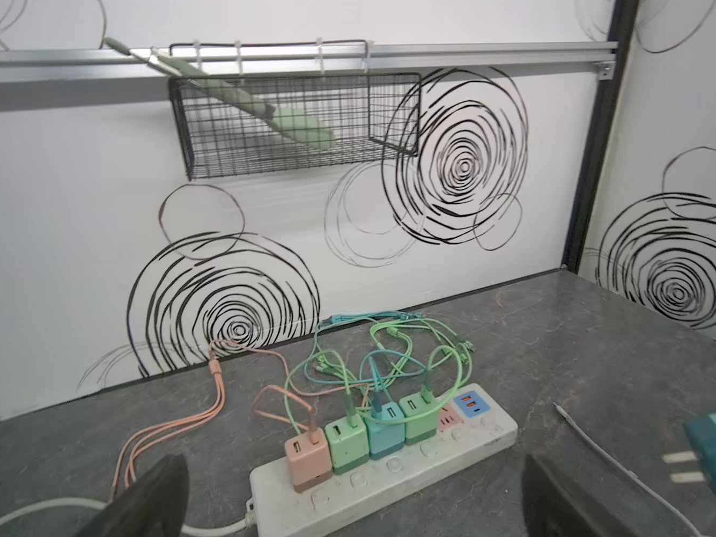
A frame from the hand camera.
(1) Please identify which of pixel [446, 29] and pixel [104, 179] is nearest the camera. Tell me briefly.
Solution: Looks like pixel [104, 179].
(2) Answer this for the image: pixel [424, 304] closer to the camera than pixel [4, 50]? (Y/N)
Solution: N.
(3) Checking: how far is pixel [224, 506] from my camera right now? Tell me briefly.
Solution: Pixel [224, 506] sits about 38.5cm away.
